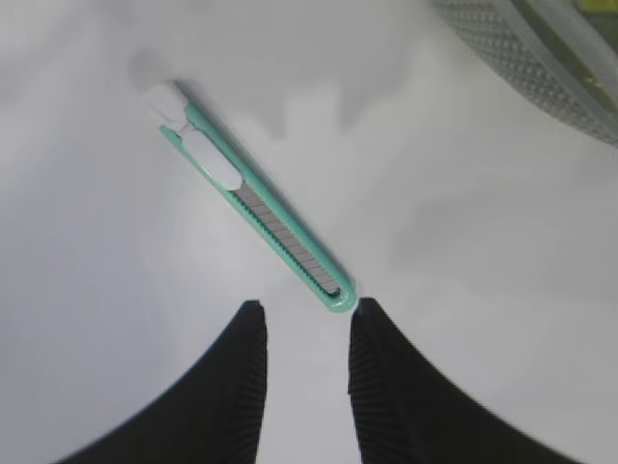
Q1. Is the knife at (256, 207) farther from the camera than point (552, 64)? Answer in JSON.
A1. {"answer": true}

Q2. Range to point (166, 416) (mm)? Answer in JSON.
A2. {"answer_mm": 70}

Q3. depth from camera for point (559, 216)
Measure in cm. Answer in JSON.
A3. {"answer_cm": 22.8}

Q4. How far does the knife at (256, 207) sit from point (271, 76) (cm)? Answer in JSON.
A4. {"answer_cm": 5.2}

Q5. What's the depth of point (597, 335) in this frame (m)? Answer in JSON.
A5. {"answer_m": 0.257}

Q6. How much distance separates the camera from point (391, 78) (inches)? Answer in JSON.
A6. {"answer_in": 7.6}

